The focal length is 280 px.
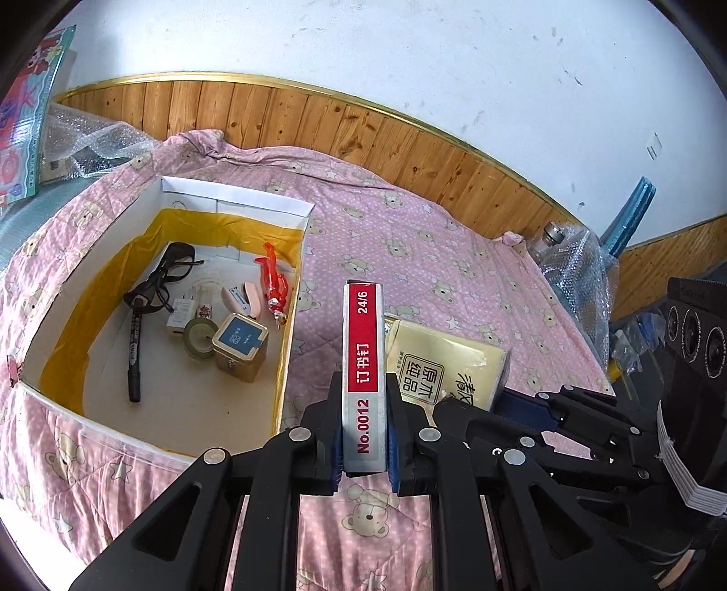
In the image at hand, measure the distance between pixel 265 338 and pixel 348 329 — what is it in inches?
7.73

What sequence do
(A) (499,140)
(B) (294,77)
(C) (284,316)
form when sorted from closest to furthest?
1. (C) (284,316)
2. (B) (294,77)
3. (A) (499,140)

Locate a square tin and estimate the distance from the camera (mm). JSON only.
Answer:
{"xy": [241, 345], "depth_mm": 252}

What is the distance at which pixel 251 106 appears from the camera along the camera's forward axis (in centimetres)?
48.8

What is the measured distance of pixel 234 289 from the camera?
325 mm

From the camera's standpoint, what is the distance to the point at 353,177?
2.049 ft

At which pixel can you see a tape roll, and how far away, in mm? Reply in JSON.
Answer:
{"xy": [198, 336], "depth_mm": 266}

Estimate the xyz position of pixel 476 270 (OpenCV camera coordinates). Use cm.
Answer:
(27.0, -9.1, 62.4)

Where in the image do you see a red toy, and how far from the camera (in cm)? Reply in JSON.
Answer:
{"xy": [273, 286], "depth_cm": 34.0}

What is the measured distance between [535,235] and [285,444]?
96.5cm

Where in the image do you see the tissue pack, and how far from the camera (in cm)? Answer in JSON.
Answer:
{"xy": [445, 368], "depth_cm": 12.9}

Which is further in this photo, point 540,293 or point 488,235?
point 488,235

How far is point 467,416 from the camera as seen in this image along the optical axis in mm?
115

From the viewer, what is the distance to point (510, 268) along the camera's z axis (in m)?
0.697

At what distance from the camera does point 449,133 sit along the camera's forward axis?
1.876ft

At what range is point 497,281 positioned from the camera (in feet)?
2.045

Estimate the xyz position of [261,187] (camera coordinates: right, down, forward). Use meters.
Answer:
(-0.208, -0.246, 0.507)

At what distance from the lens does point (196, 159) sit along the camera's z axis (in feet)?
1.632

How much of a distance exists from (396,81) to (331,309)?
535 mm

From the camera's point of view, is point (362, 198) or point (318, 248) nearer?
point (318, 248)

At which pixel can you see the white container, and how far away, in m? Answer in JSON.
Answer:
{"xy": [204, 409], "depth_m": 0.240}

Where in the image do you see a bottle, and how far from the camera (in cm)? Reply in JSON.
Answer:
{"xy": [554, 234], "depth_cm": 63.9}

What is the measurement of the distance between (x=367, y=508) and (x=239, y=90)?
0.796 metres
